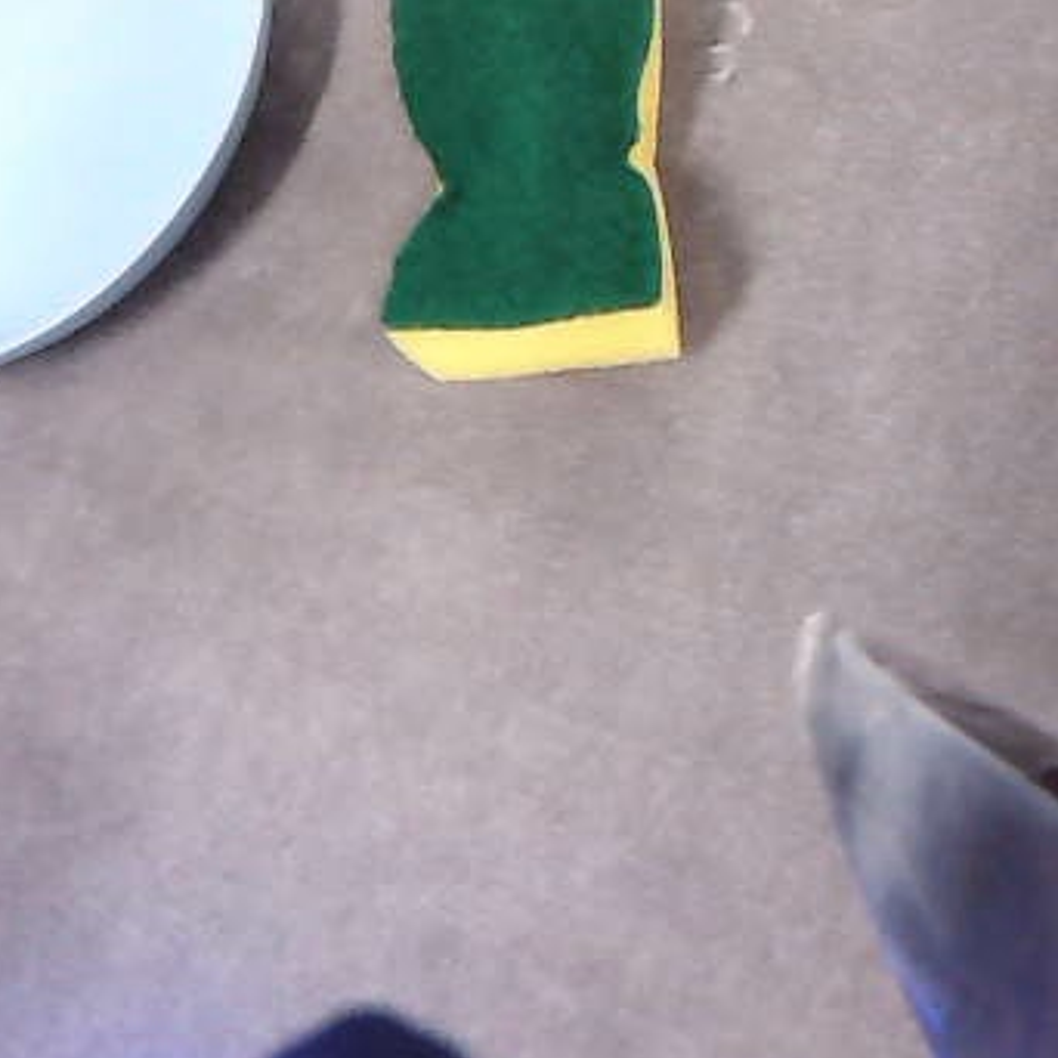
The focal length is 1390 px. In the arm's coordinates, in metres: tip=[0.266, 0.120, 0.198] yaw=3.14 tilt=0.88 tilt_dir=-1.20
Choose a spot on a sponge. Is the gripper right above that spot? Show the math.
Sponge: at (539, 258)
Spot straight below the gripper: (694, 862)
Gap right in the image ≈ -0.014 m
Gap up in the image ≈ 0.124 m
Image right, in the arm's axes = (cos(yaw), sin(yaw)) = (cos(3.14), sin(3.14)) = (-1.000, 0.002)
Image up, in the arm's axes = (-sin(yaw), cos(yaw)) = (-0.002, -1.000)
Move = gap right * image right + gap up * image up = -0.014 * (-1.000, 0.002) + 0.124 * (-0.002, -1.000) = (0.014, -0.124) m
New position = tip + move = (0.266, 0.120) + (0.014, -0.124) = (0.280, -0.004) m
Length of the move = sqrt(0.014^2 + (-0.124)^2) = 0.125 m
Lined up (within 0.02 m)? 0.125 >= 0.02, so no
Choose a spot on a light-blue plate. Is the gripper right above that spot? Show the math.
Light-blue plate: at (1, 72)
Spot straight below the gripper: (694, 862)
Gap right in the image ≈ -0.193 m
Gap up in the image ≈ 0.244 m
Image right, in the arm's axes = (cos(yaw), sin(yaw)) = (cos(3.14), sin(3.14)) = (-1.000, 0.002)
Image up, in the arm's axes = (-sin(yaw), cos(yaw)) = (-0.002, -1.000)
Move = gap right * image right + gap up * image up = -0.193 * (-1.000, 0.002) + 0.244 * (-0.002, -1.000) = (0.193, -0.244) m
New position = tip + move = (0.266, 0.120) + (0.193, -0.244) = (0.459, -0.124) m
Length of the move = sqrt(0.193^2 + (-0.244)^2) = 0.311 m
Lined up (within 0.02 m)? 0.311 >= 0.02, so no
